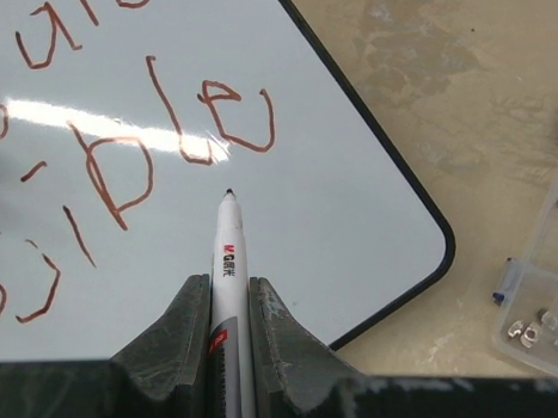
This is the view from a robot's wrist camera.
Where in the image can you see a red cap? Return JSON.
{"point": null}
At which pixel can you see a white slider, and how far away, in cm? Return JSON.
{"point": null, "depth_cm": null}
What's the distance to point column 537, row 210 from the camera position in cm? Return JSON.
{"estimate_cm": 34.8}
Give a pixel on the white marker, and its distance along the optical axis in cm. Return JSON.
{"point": [227, 265], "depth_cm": 13.8}
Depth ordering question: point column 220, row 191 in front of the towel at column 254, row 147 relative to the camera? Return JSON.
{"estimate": null}
